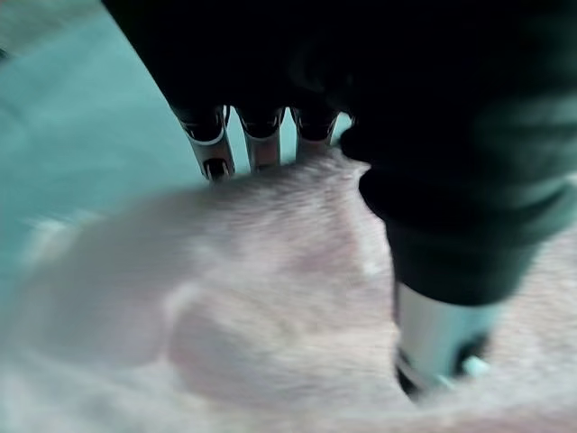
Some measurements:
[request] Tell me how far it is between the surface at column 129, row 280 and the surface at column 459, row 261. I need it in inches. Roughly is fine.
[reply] 7 in
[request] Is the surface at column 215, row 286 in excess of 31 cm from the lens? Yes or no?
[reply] no
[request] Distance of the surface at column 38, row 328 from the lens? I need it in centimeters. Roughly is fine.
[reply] 18 cm
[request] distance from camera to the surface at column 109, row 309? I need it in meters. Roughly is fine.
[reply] 0.18 m
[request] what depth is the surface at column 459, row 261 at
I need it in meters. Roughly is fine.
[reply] 0.06 m
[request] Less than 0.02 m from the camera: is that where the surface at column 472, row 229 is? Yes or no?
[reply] no
